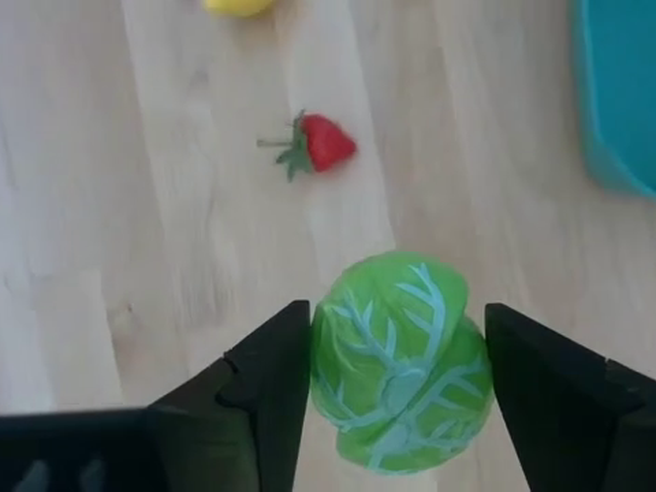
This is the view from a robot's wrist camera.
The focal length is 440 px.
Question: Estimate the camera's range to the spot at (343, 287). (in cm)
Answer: 10.4 cm

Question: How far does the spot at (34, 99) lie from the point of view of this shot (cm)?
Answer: 29.8 cm

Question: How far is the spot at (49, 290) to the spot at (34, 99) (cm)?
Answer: 12.2 cm

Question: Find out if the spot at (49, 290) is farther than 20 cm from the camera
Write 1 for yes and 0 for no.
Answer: 1

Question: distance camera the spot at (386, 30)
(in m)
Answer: 0.255 m

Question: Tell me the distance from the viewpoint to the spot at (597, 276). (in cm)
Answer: 23.4 cm

